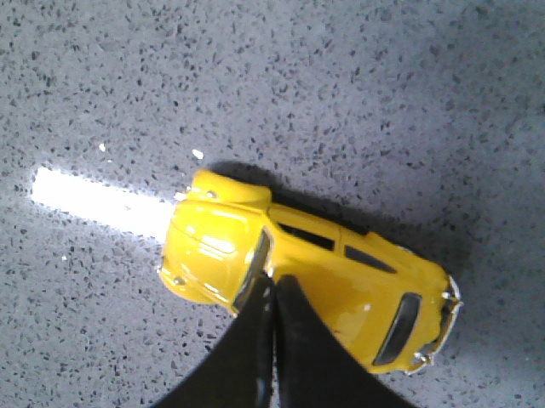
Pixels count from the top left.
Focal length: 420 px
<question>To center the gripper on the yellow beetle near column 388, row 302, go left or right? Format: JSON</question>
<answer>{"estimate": "right"}</answer>
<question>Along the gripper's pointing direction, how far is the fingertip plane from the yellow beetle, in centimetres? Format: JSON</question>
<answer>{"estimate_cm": 1.0}</answer>
